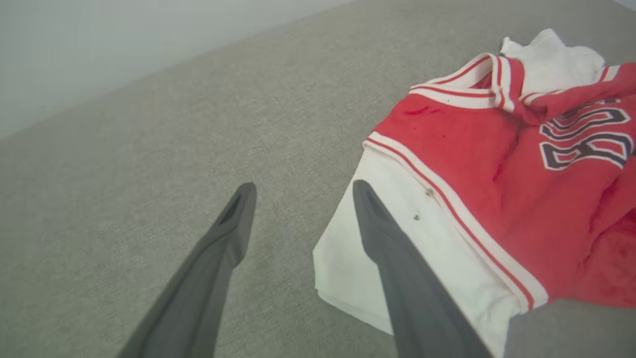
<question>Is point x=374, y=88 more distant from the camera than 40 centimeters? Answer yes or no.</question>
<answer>No.</answer>
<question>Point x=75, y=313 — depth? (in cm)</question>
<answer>From where the picture was taken, point x=75, y=313 is about 16.8 centimeters away.</answer>
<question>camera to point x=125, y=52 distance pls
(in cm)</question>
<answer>Measured from the camera, point x=125, y=52 is 40.7 centimeters away.</answer>
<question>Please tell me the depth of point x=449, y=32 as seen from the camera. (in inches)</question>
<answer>Point x=449, y=32 appears at a camera distance of 11.8 inches.</answer>
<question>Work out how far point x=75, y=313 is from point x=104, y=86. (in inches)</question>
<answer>A string stretched from point x=75, y=313 to point x=104, y=86 would measure 16.7 inches.</answer>
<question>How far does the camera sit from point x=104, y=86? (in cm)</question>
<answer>From the lens, point x=104, y=86 is about 42.9 centimeters away.</answer>
